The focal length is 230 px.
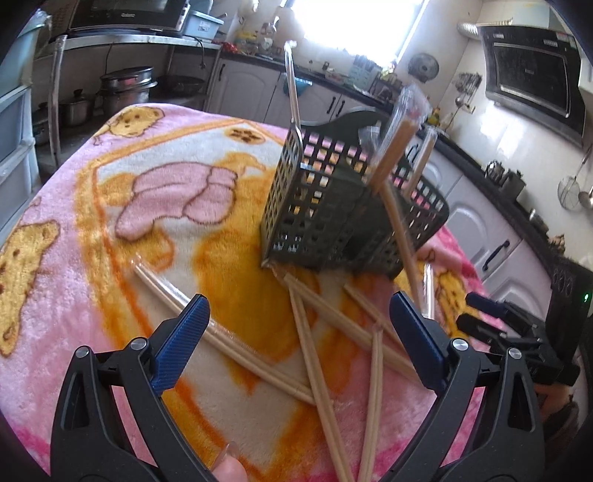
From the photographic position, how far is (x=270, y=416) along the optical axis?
0.119m

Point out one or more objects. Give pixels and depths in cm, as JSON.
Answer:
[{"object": "pink cartoon blanket", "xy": [111, 230], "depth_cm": 17.2}, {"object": "dark green slotted utensil basket", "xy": [334, 219], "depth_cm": 19.1}]

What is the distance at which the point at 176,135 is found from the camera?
1.148ft

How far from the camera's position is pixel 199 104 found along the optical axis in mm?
1242

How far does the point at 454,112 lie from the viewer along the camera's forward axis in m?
1.365

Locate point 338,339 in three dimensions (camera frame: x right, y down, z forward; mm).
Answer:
(37, 90, 184)

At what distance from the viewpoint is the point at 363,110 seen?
192 millimetres

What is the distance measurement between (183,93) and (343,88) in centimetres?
97.5

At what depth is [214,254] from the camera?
8.04 inches

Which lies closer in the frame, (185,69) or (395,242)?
(395,242)

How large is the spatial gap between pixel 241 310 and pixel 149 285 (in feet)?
0.260

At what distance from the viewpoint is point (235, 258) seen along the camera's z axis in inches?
8.29

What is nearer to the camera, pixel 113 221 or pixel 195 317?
pixel 195 317

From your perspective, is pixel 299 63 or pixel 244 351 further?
pixel 299 63

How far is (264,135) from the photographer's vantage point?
47.7 centimetres

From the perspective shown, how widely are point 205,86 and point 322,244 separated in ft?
4.820

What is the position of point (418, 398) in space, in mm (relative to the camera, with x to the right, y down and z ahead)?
(118, 156, 155)

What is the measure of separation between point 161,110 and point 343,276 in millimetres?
514
